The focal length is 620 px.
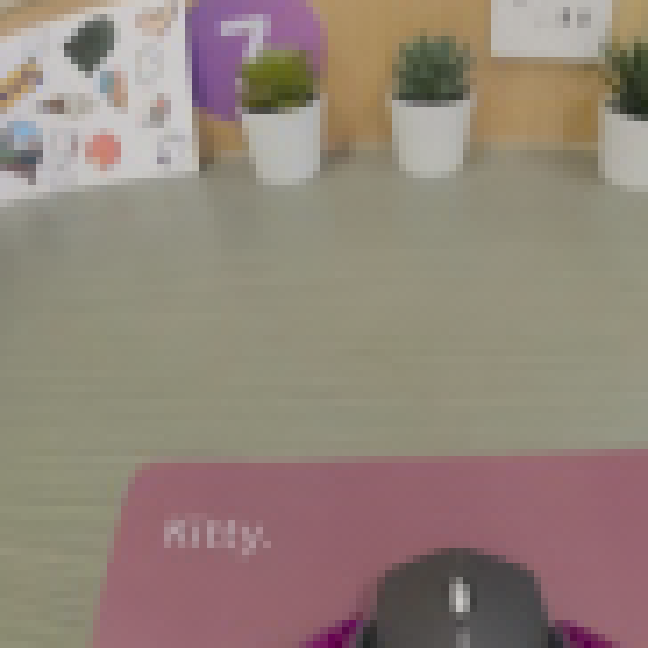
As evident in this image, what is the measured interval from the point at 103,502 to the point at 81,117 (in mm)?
344

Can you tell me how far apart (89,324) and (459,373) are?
0.22 m

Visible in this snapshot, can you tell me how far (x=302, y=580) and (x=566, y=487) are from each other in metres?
0.11

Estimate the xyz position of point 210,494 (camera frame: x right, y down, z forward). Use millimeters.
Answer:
(-49, 69, 250)

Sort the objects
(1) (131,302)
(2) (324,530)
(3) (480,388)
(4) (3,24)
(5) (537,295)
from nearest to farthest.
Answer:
(2) (324,530) < (3) (480,388) < (5) (537,295) < (1) (131,302) < (4) (3,24)

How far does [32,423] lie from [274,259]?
170 mm

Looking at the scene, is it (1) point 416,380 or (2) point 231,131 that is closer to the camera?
(1) point 416,380

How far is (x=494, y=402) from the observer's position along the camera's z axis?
270 mm

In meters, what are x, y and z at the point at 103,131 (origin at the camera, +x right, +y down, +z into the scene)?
(-0.188, -0.160, 0.477)

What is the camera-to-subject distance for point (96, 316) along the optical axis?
360mm

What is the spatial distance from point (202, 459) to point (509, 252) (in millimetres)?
210

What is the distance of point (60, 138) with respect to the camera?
48.3 centimetres

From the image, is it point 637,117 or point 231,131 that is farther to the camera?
point 231,131

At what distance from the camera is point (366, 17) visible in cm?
41.6

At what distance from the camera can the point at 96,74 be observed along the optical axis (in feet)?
1.48

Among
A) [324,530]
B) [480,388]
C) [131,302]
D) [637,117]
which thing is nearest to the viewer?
[324,530]

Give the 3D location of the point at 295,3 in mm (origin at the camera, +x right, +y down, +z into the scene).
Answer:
(-31, -235, 415)

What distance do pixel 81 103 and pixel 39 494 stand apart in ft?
1.09

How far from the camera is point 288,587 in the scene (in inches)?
8.43

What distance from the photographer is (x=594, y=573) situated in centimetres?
19.8

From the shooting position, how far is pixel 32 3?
1.377 ft

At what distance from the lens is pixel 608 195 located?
0.40 meters
